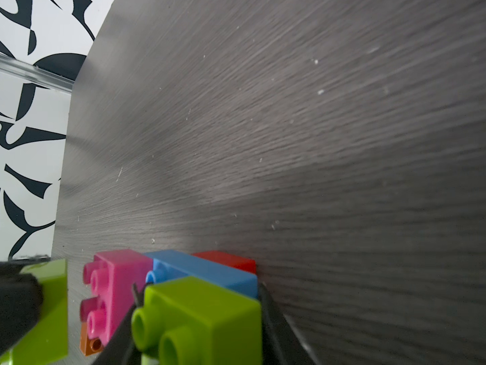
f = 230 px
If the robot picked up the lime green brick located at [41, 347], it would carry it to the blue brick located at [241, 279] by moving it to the right in the frame.
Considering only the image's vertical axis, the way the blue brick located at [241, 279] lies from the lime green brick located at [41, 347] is up.
